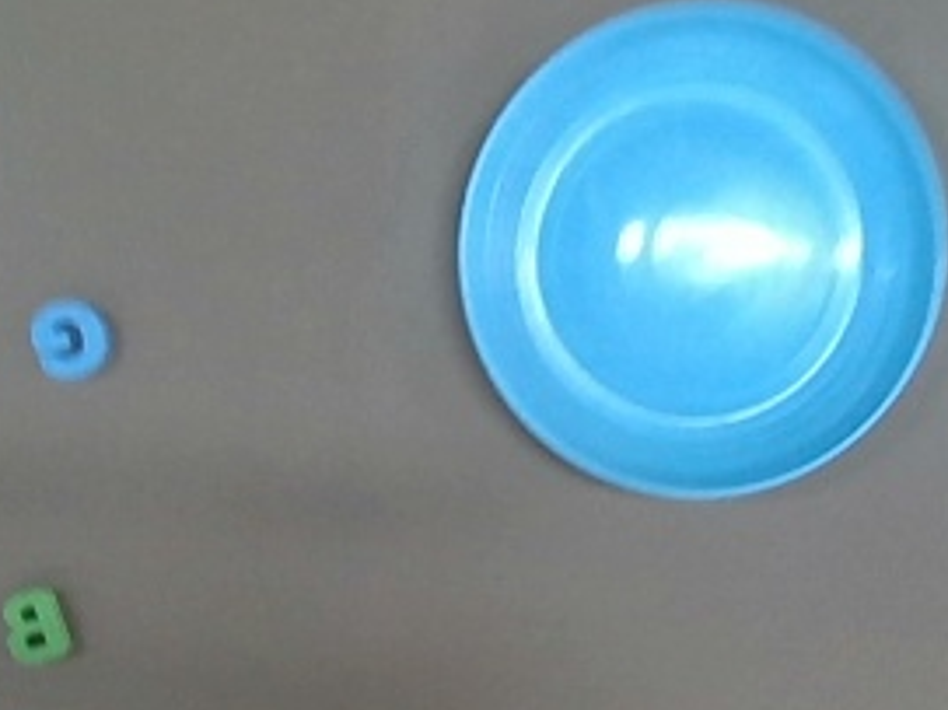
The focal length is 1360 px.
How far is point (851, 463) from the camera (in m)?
0.59
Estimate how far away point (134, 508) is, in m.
0.59
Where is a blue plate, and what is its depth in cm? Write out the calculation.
Location: (708, 243)
Opposite edges: (703, 1), (703, 494)
Size in pixels = 494 − 1 = 493 px
Physical size ≈ 19.8 cm
Depth = focal length × physical size ÷ size in pixels = 1360 × 19.8 ÷ 493 = 54.6 cm
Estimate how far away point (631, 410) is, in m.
0.57
